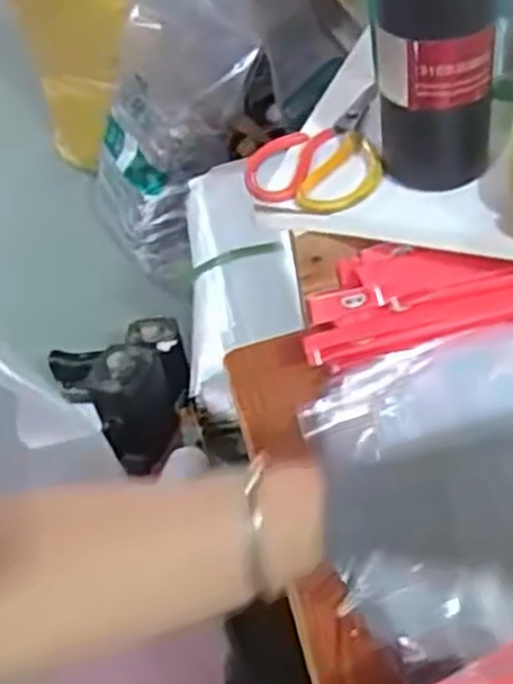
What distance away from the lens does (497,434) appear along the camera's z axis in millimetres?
365

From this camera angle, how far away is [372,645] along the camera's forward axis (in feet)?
1.639

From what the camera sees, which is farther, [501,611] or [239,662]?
[239,662]

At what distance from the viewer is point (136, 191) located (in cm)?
144.6

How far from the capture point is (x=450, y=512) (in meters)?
0.367

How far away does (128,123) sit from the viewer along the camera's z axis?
1461 mm

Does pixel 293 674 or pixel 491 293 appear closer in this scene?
pixel 491 293

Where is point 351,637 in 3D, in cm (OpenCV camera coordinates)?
(5.9, 17.5, 50.4)

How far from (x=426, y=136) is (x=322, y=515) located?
341mm

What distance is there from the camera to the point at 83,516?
1.189 ft

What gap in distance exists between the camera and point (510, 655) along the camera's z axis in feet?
1.392

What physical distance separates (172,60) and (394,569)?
106.6 centimetres

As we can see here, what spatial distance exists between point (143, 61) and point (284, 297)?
0.570m

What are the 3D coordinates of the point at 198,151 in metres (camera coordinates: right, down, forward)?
(-0.105, -0.349, 1.428)

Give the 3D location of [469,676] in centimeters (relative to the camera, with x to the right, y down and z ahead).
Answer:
(10.9, 16.7, 42.3)

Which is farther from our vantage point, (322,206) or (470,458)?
(322,206)

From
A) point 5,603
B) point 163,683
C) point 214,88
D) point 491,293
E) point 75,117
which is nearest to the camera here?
point 5,603

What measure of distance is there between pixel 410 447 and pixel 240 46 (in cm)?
102.7

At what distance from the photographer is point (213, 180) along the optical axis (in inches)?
46.94

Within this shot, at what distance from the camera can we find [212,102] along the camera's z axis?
52.64 inches

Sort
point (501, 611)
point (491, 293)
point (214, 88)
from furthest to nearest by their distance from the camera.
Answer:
point (214, 88), point (491, 293), point (501, 611)

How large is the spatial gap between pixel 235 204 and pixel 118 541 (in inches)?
34.17

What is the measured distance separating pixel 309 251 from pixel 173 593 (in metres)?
0.326
